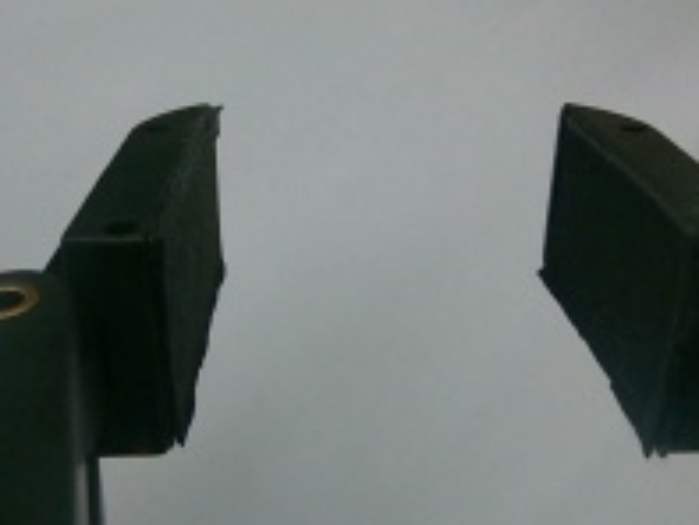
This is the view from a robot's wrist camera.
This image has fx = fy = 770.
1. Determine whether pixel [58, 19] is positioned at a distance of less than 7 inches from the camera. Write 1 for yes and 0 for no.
0
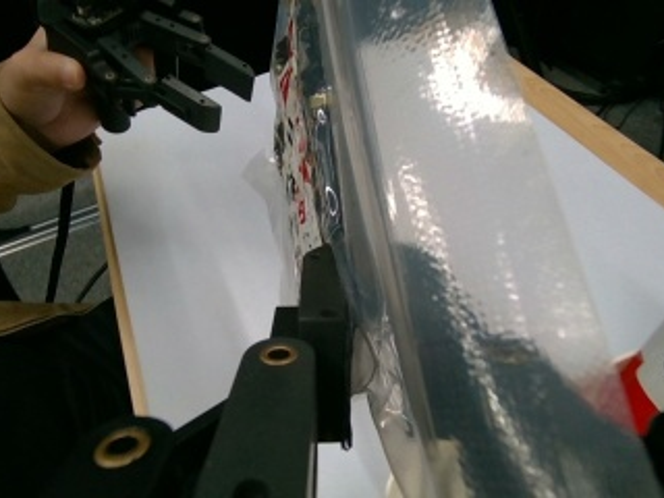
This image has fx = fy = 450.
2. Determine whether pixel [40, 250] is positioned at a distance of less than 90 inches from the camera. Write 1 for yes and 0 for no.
1
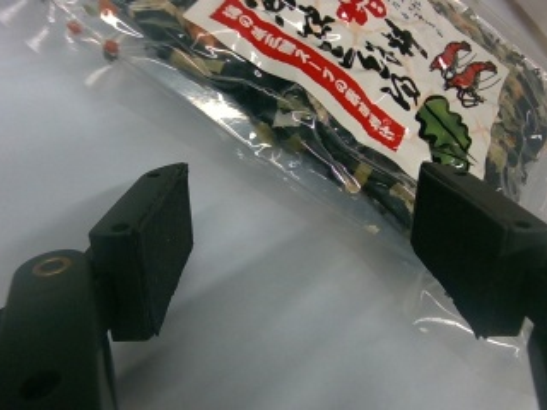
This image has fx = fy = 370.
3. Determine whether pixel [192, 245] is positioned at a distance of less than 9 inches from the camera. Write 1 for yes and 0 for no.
1
